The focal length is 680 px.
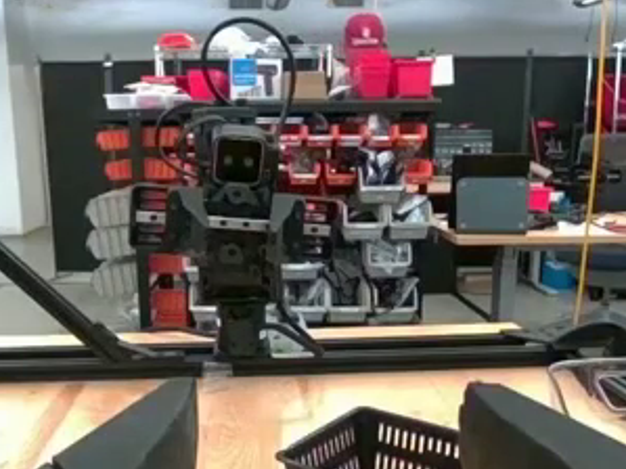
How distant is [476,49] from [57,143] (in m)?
3.074

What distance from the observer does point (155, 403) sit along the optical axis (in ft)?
0.296

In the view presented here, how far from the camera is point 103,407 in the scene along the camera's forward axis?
651mm

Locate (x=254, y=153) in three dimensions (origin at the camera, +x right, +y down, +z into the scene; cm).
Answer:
(-5.3, -7.0, 60.3)

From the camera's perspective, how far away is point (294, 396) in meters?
0.683

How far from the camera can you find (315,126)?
234.2 cm

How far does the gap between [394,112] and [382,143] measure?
0.109 metres

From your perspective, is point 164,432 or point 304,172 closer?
point 164,432

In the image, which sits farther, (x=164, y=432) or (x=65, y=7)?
(x=65, y=7)

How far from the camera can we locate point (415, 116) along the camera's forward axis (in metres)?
2.363

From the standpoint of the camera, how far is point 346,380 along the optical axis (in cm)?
73.3

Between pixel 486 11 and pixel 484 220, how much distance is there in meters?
3.256

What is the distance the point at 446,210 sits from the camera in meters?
2.477

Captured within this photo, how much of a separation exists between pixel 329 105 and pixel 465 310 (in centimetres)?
179.1

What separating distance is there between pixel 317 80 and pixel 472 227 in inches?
28.46

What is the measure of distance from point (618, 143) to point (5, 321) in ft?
10.476

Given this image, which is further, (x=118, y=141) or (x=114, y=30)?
(x=114, y=30)

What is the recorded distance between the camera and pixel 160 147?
99.35 inches

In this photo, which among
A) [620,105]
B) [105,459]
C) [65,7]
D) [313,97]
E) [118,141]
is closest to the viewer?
[105,459]

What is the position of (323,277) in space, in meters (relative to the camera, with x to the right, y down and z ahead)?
(0.031, 0.159, 2.474)

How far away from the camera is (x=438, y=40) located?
5123mm

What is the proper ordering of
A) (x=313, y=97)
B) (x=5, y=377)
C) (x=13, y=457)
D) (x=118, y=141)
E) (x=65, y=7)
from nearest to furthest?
(x=13, y=457), (x=5, y=377), (x=313, y=97), (x=118, y=141), (x=65, y=7)

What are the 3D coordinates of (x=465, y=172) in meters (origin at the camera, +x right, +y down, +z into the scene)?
(0.502, -0.202, 2.337)
